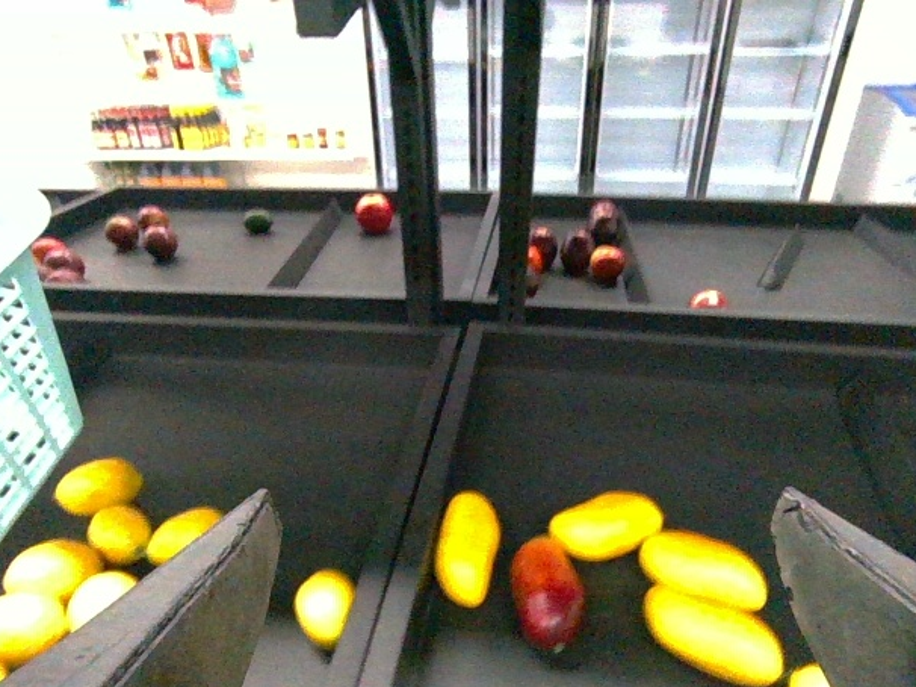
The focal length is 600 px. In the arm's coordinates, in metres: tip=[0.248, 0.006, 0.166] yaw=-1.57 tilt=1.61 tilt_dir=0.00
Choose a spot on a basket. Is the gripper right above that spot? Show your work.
Basket: at (30, 419)
Where the gripper would land: below the picture
Offset right in the picture ~ -0.314 m
Offset up in the picture ~ 0.273 m
Picture right, in the arm's axes = (cos(yaw), sin(yaw)) = (cos(-1.57), sin(-1.57)) = (0.001, -1.000)
Picture up, in the arm's axes = (-sin(yaw), cos(yaw)) = (1.000, 0.001)
Move = offset right * picture right + offset up * picture up = -0.314 * (0.001, -1.000) + 0.273 * (1.000, 0.001) = (0.273, 0.314) m
Target = tip + move = (0.248, 0.006) + (0.273, 0.314) = (0.521, 0.320) m
Length of the move = sqrt(0.273**2 + 0.314**2) = 0.416 m
Lined up (within 0.02 m)? 0.416 >= 0.02, so no
